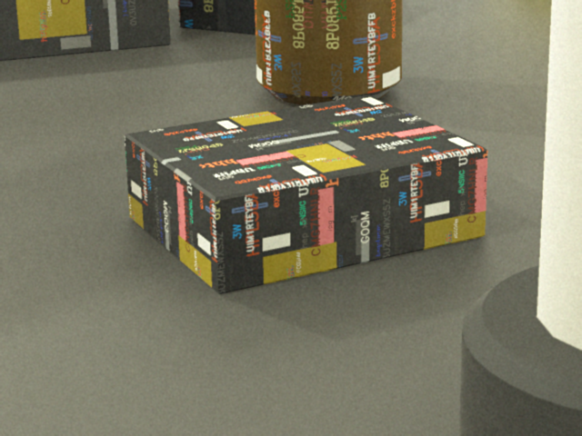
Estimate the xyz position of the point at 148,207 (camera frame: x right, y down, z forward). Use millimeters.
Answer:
(-45, -3, 427)

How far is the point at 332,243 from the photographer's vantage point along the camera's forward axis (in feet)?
1.308

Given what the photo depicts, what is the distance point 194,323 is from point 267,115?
105 millimetres

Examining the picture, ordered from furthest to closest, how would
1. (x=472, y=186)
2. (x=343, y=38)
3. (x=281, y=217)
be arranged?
1. (x=343, y=38)
2. (x=472, y=186)
3. (x=281, y=217)

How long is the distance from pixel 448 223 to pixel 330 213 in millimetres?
43

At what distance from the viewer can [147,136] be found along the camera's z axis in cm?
43.2

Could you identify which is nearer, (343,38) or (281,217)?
(281,217)

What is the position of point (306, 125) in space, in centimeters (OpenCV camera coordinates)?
(0.5, -3.0, 44.0)

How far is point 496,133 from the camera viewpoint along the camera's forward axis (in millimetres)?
527

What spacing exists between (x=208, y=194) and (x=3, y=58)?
30.5 centimetres

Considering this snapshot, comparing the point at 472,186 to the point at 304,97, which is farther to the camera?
the point at 304,97

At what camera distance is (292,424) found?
316 mm

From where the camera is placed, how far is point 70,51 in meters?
0.663

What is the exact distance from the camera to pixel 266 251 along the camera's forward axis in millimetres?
389

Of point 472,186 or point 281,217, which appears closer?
point 281,217

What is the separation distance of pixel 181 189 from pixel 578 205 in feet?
0.530

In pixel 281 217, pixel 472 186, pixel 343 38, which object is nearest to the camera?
pixel 281 217

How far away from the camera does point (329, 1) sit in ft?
1.792

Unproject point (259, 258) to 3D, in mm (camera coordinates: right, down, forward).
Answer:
(-9, 12, 389)

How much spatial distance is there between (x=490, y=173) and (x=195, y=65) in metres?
0.202

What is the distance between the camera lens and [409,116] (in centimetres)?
44.7

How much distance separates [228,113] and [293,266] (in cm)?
17.7

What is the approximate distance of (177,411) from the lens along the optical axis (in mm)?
323
